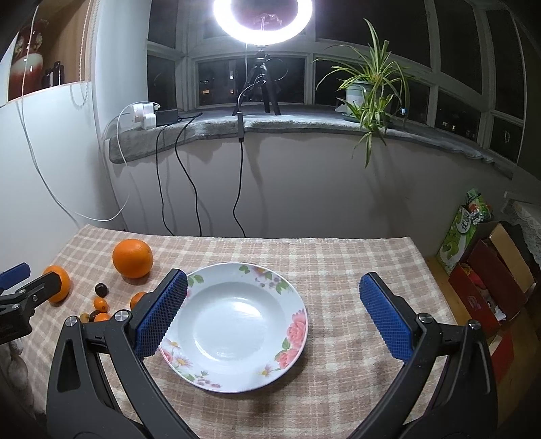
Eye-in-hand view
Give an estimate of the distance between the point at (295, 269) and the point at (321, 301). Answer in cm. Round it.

7

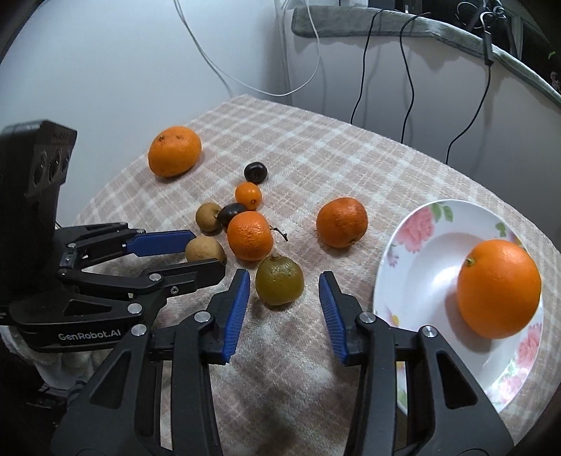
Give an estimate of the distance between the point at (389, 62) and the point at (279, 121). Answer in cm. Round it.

26

